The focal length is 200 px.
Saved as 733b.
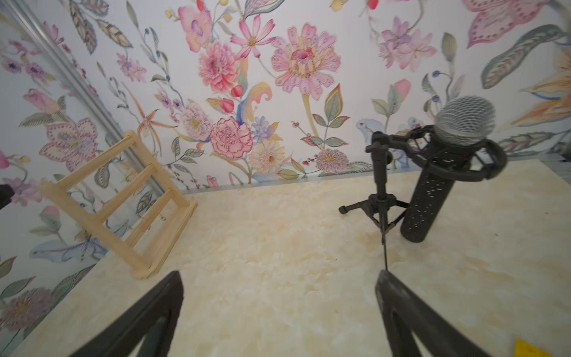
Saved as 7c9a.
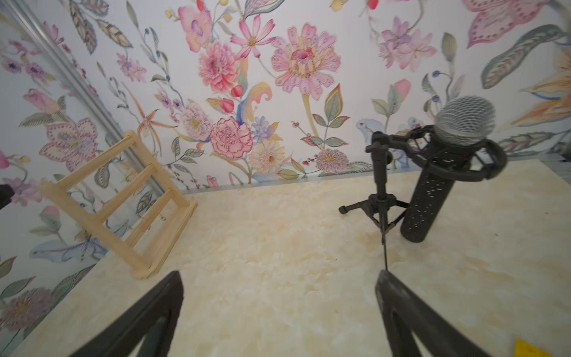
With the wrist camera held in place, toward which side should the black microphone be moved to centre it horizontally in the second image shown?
left
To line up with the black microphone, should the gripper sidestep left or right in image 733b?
right
